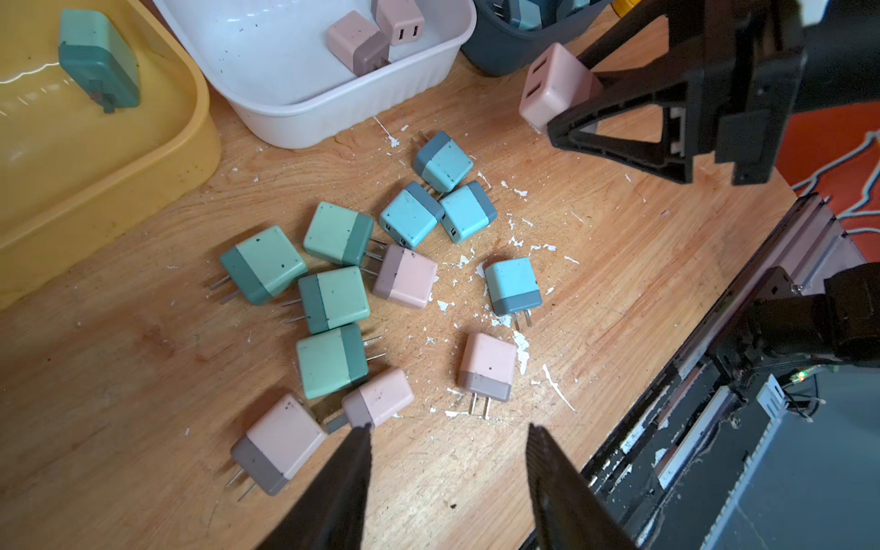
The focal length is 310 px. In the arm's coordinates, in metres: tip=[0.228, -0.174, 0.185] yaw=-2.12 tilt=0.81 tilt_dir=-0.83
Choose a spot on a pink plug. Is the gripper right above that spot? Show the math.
Pink plug: pixel (379, 398)
Spot straight below the gripper: (392, 400)
Offset right in the picture: about -0.009 m
Offset up in the picture: about 0.003 m
Picture right, in the arm's axes = (cos(yaw), sin(yaw)) = (cos(-2.12), sin(-2.12)) = (-0.522, -0.853)
Picture up, in the arm's axes = (-sin(yaw), cos(yaw)) = (0.853, -0.522)
Move = offset right * picture right + offset up * picture up = -0.009 * (-0.522, -0.853) + 0.003 * (0.853, -0.522) = (0.007, 0.006) m
Goal = tip + move = (0.228, -0.174) + (0.007, 0.006) = (0.235, -0.168) m
Distance to move = sqrt(0.007^2 + 0.006^2) = 0.009 m
Lined up (within 0.02 m)? 0.009 < 0.02, so yes
